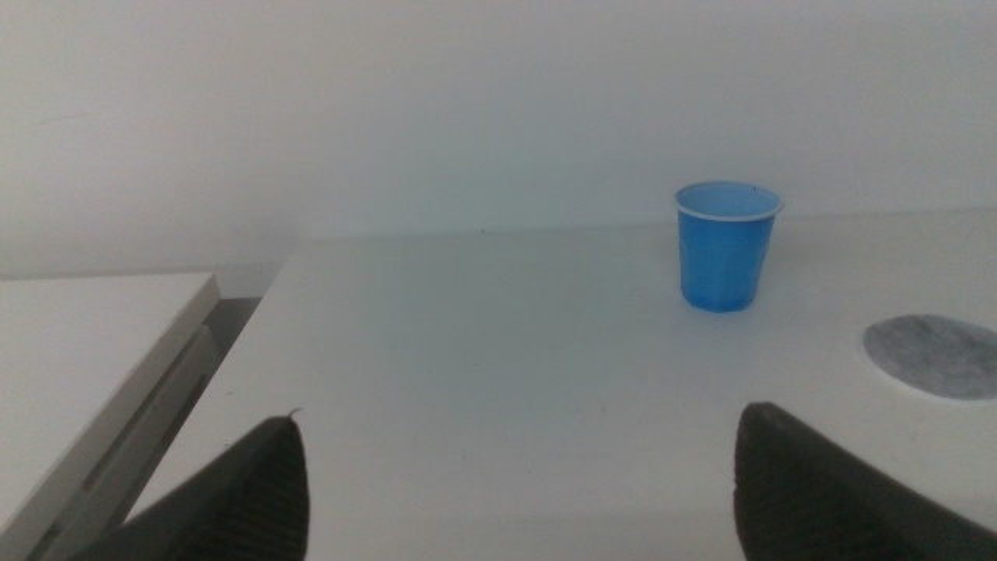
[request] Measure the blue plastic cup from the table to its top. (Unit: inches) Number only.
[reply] 3.0
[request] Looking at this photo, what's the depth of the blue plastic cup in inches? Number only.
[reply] 18.1
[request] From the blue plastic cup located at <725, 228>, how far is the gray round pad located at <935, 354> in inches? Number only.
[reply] 5.8
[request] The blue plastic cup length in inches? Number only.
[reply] 3.8
